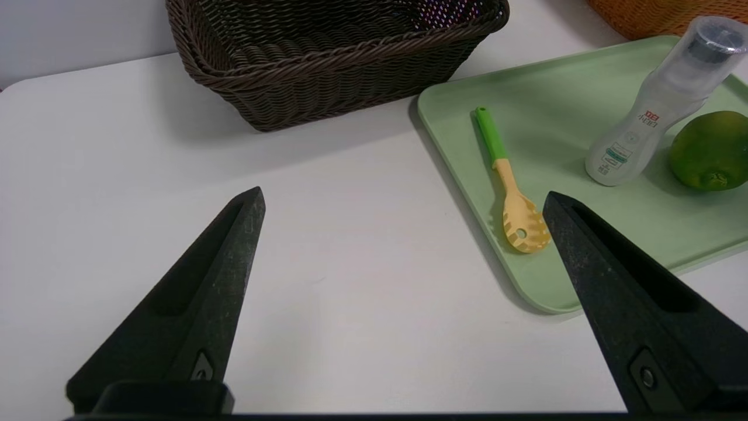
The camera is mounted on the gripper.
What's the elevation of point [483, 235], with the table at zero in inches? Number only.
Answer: 0.0
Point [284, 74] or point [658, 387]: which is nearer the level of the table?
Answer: point [284, 74]
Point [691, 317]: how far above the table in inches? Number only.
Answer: 8.8
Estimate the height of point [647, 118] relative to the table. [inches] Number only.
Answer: 3.4
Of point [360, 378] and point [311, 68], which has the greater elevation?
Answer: point [311, 68]
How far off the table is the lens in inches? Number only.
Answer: 11.6
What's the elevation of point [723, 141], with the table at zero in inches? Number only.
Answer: 2.2
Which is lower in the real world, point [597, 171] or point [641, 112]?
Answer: point [597, 171]
